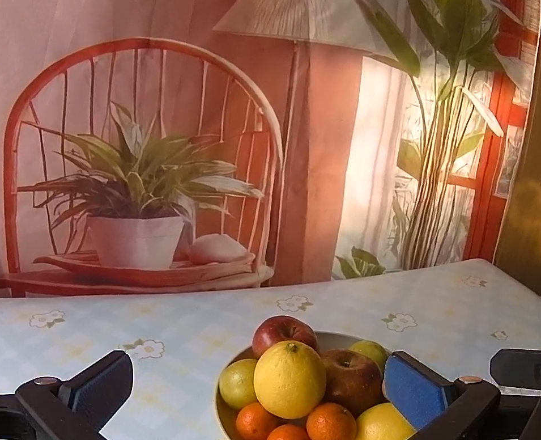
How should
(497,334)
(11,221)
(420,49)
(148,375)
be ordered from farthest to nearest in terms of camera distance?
(420,49), (11,221), (497,334), (148,375)

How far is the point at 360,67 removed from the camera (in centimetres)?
59.8

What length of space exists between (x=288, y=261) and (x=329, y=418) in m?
0.42

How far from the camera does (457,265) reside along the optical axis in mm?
671

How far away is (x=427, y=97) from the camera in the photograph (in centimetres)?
65.2

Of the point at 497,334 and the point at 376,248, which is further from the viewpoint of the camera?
the point at 376,248

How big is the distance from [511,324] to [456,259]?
292mm

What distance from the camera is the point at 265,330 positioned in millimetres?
373

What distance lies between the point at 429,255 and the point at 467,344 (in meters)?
0.33

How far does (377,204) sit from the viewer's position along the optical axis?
70.5 centimetres

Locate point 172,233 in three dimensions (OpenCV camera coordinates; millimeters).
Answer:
(-142, 19, 607)

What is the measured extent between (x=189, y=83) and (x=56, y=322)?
344 millimetres

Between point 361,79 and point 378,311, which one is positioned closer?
point 378,311

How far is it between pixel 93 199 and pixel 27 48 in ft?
0.77

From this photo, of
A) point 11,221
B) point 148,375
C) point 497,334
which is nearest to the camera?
point 148,375

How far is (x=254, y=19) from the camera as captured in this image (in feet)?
1.73

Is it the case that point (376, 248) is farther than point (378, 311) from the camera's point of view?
Yes

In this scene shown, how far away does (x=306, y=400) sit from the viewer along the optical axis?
28.8cm

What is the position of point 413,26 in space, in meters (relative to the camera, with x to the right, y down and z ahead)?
(0.226, -0.309, 0.596)

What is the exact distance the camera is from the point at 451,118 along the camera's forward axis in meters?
0.68

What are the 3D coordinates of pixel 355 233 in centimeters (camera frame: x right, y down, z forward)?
(14.5, 2.2, 71.6)

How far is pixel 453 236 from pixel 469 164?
0.14 m

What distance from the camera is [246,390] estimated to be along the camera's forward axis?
0.33 m
